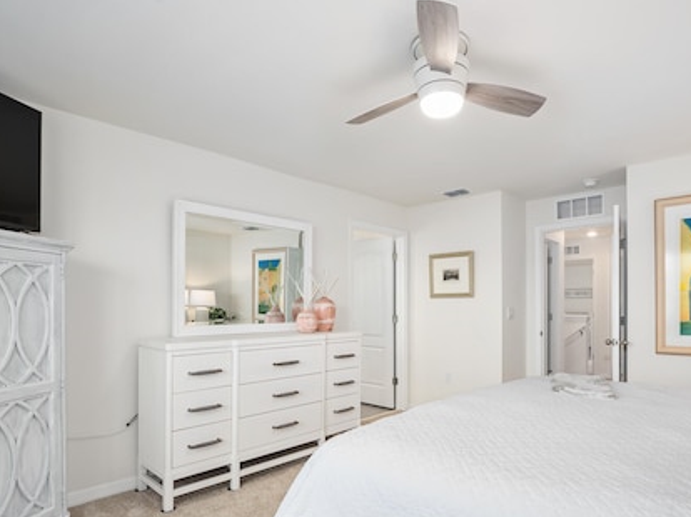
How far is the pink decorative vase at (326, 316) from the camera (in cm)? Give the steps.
Edge pixels: (324, 295), (324, 332)
Physical size ≈ 31.8 cm
Apparent size = 332 − 295 = 37 px
Focal length ≈ 420 px
Distance from the camera = focal length × physical size ÷ apparent size = 420 × 31.8 ÷ 37 = 361.0 cm
